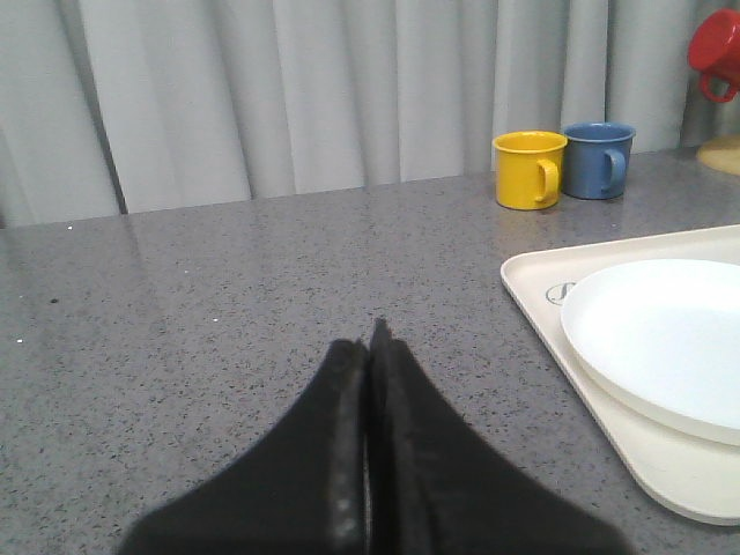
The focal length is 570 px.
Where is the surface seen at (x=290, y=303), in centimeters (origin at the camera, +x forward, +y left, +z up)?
(48.0, 6.8, -4.4)

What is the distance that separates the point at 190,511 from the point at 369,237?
53.1 centimetres

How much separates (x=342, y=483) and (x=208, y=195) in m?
0.679

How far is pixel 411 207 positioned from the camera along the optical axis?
25.89 inches

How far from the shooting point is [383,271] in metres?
0.521

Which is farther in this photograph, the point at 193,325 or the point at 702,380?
the point at 193,325

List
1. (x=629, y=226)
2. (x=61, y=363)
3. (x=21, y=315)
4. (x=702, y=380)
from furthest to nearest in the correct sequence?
(x=629, y=226), (x=21, y=315), (x=61, y=363), (x=702, y=380)

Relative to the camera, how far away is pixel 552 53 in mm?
704

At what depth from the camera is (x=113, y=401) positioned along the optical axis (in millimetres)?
383

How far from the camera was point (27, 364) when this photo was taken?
43.1cm

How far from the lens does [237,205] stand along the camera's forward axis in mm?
712

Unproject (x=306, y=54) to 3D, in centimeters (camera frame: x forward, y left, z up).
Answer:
(65.2, 7.3, 22.6)

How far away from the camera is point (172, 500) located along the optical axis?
288 mm

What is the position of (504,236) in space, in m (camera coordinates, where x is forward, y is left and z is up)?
(0.567, -0.134, 0.015)

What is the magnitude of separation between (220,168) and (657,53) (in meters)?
0.555

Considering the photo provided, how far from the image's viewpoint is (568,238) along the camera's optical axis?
550 millimetres

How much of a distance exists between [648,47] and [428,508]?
77.0 cm

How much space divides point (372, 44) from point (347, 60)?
3.7 centimetres

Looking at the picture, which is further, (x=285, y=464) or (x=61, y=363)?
(x=61, y=363)

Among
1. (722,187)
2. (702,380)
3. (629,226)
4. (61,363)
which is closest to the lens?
(702,380)

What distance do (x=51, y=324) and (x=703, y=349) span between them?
0.500 m

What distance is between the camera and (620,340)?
39.2 centimetres

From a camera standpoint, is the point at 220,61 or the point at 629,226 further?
the point at 220,61
